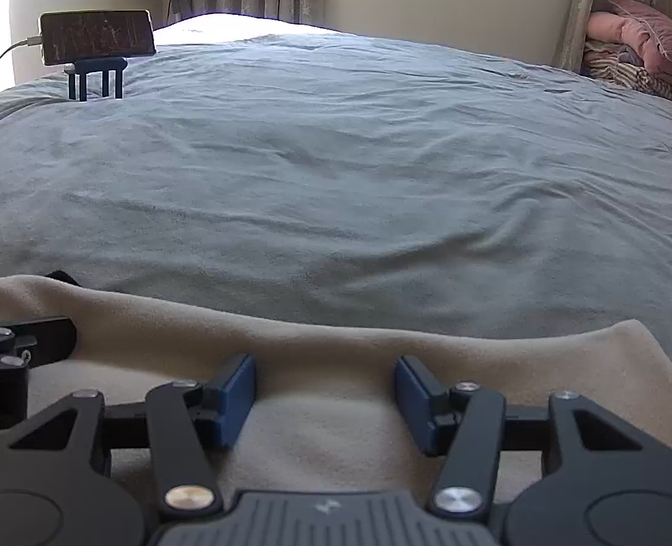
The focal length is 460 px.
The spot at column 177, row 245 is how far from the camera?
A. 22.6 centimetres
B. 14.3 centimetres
A
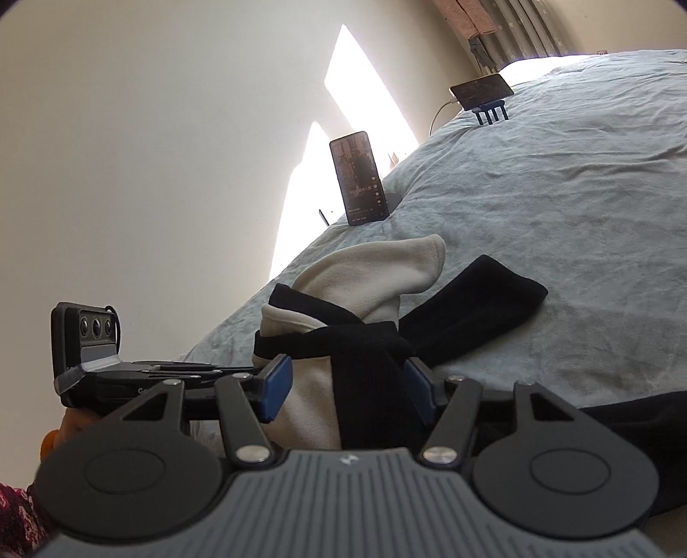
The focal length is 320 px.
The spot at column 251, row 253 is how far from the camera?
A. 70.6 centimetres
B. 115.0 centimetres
B
